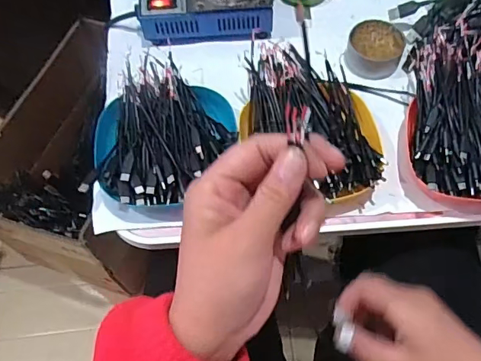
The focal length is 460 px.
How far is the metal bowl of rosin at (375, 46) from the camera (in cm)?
52.9
